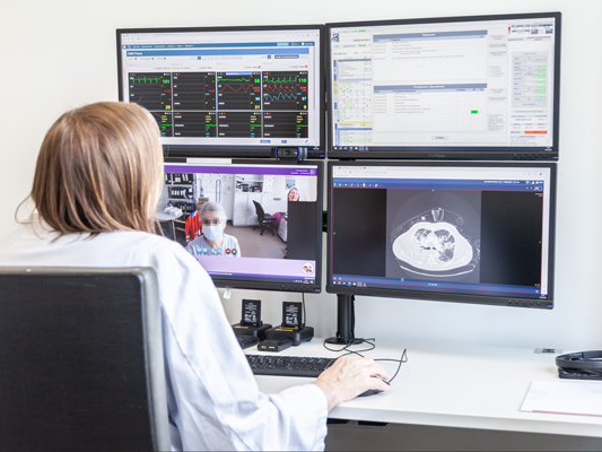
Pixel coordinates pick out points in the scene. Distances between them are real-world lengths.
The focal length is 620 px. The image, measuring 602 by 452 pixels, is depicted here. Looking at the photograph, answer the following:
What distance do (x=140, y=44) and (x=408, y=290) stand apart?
114 centimetres

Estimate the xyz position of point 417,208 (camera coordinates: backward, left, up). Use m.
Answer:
(-1.75, -0.33, 0.05)

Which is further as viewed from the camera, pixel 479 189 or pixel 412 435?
pixel 412 435

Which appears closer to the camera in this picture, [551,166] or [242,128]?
[551,166]

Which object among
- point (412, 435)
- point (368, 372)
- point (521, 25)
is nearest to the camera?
point (368, 372)

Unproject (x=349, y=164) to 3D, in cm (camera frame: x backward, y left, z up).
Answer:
(-181, -14, 18)

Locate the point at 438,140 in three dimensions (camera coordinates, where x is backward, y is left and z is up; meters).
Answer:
(-1.80, -0.40, 0.25)

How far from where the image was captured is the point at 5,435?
36.3 inches

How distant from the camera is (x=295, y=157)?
186cm

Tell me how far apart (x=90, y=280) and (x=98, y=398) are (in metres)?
0.18

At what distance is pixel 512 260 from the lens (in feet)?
5.50

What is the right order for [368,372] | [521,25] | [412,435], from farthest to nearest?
[412,435] > [521,25] > [368,372]

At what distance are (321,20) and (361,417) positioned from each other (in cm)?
126

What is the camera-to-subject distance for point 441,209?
1731mm

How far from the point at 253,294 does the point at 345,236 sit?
47 cm

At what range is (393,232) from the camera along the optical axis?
1779 millimetres

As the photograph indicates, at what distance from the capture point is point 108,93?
2175 millimetres

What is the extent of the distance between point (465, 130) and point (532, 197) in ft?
0.88

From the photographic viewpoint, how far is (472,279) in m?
1.72

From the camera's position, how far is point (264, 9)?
203 cm

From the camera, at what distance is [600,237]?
71.6 inches

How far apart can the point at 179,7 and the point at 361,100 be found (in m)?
0.75
